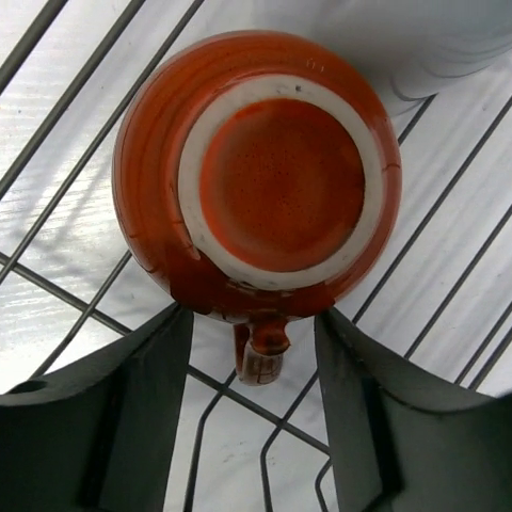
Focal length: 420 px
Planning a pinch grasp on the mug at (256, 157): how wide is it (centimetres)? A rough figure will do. 7 cm
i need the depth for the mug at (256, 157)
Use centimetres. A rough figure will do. 9 cm
